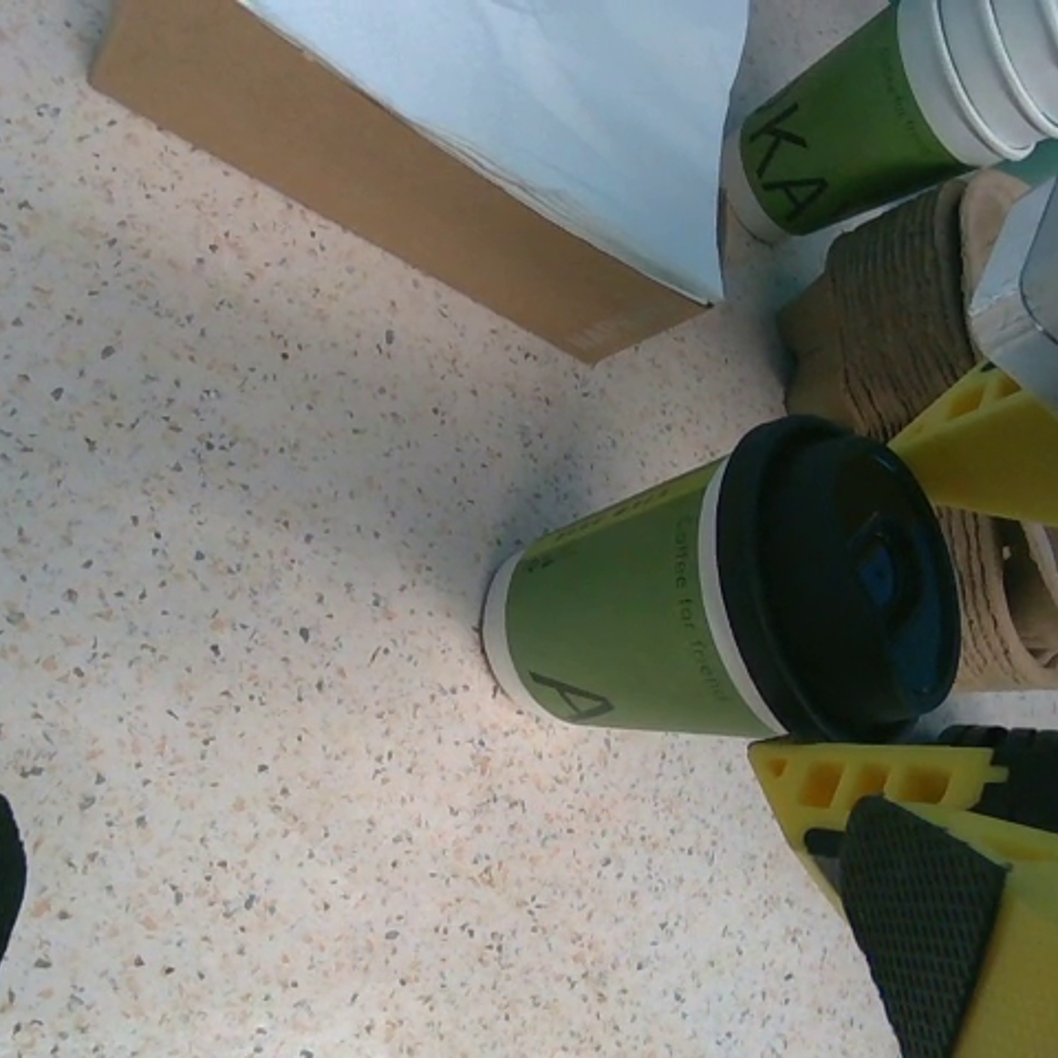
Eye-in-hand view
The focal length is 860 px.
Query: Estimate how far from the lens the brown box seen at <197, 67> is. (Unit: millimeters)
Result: approx. 230 mm
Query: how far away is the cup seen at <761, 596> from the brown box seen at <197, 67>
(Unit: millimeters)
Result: approx. 199 mm
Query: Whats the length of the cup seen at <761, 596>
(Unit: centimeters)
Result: approx. 13.0 cm
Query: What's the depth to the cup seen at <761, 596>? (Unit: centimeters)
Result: approx. 19.2 cm
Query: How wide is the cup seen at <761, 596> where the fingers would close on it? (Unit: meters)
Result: approx. 0.069 m
